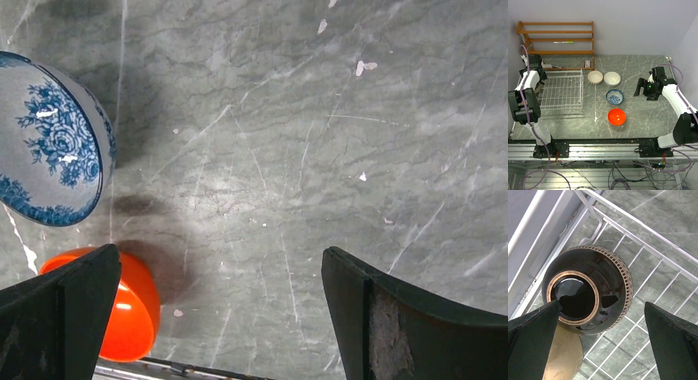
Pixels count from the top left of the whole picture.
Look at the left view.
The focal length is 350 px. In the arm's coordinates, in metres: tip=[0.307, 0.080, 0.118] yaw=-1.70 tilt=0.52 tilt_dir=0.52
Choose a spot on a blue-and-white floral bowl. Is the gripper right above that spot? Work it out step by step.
Blue-and-white floral bowl: pixel (33, 140)
Spot straight below the gripper: (281, 166)
Offset right in the picture: about -0.197 m
Offset up in the picture: about 0.005 m
Picture right, in the arm's axes = (cos(yaw), sin(yaw)) = (cos(-1.70), sin(-1.70)) = (-0.129, -0.992)
Picture up, in the arm's axes = (-sin(yaw), cos(yaw)) = (0.992, -0.129)
Move = offset right * picture right + offset up * picture up = -0.197 * (-0.129, -0.992) + 0.005 * (0.992, -0.129) = (0.030, 0.195) m
Goal = tip + move = (0.307, 0.080) + (0.030, 0.195) = (0.337, 0.275) m
Distance to move = sqrt(0.030^2 + 0.195^2) = 0.197 m
Lined up (within 0.02 m)? 0.197 >= 0.02, so no
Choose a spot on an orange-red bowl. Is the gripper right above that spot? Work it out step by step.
Orange-red bowl: pixel (124, 305)
Spot straight below the gripper: (281, 166)
Offset right in the picture: about -0.137 m
Offset up in the picture: about -0.152 m
Picture right, in the arm's axes = (cos(yaw), sin(yaw)) = (cos(-1.70), sin(-1.70)) = (-0.129, -0.992)
Picture up, in the arm's axes = (-sin(yaw), cos(yaw)) = (0.992, -0.129)
Move = offset right * picture right + offset up * picture up = -0.137 * (-0.129, -0.992) + (-0.152) * (0.992, -0.129) = (-0.133, 0.156) m
Goal = tip + move = (0.307, 0.080) + (-0.133, 0.156) = (0.174, 0.236) m
Distance to move = sqrt((-0.133)^2 + 0.156^2) = 0.205 m
Lined up (within 0.02 m)? 0.205 >= 0.02, so no
